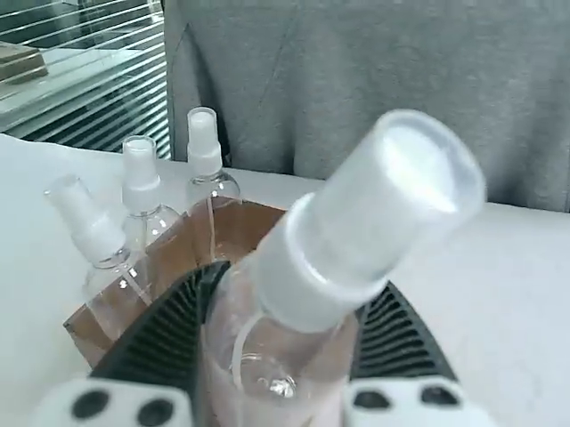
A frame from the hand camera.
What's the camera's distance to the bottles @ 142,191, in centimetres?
Depth: 24.3 centimetres.
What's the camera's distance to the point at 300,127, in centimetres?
Depth: 45.6 centimetres.
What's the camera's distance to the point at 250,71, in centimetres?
Depth: 44.5 centimetres.
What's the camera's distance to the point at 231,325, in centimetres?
Depth: 10.9 centimetres.
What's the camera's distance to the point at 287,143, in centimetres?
Depth: 48.4 centimetres.
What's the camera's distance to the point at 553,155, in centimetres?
Depth: 37.6 centimetres.
